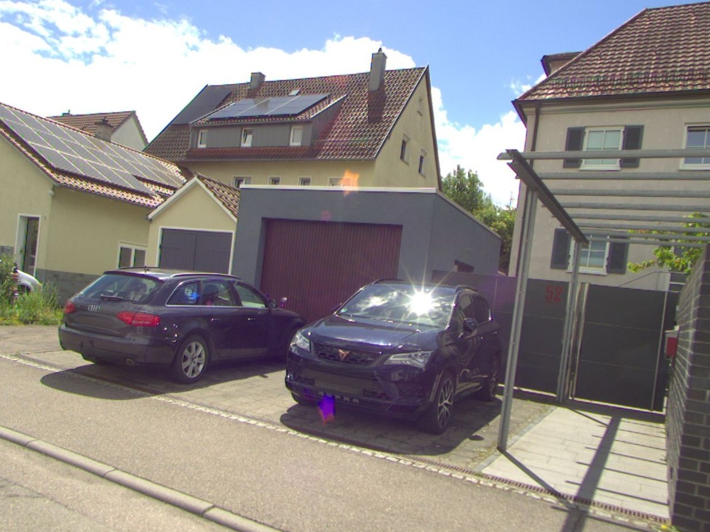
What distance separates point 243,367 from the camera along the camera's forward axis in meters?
8.95

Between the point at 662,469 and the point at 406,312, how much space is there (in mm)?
3716

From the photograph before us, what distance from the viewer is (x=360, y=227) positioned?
11506 millimetres

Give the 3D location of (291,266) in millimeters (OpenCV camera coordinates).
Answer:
(-1363, 4, 12170)

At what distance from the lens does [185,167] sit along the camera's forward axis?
2842 cm

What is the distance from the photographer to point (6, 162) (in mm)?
17236

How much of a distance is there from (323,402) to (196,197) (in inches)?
351

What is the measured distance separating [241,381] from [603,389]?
594cm

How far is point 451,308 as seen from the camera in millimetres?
7867

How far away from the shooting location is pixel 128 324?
21.7 feet

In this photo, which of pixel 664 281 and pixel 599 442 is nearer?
pixel 599 442

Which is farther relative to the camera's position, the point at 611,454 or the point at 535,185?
the point at 611,454

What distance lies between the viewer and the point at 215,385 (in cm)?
742

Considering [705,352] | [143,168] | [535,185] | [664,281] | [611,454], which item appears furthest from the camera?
[143,168]

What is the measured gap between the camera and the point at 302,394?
6.02 m

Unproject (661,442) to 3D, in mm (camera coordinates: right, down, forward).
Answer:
(3703, 2073, 7066)

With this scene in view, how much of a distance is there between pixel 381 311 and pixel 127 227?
13321mm

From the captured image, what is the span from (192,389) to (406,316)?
122 inches

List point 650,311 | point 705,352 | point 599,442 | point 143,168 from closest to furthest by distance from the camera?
point 705,352 → point 599,442 → point 650,311 → point 143,168

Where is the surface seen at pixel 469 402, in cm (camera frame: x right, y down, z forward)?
(165, 190, 825)

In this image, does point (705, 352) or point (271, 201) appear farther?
point (271, 201)

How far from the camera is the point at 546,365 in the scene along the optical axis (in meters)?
9.95

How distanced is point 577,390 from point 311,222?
19.4 ft
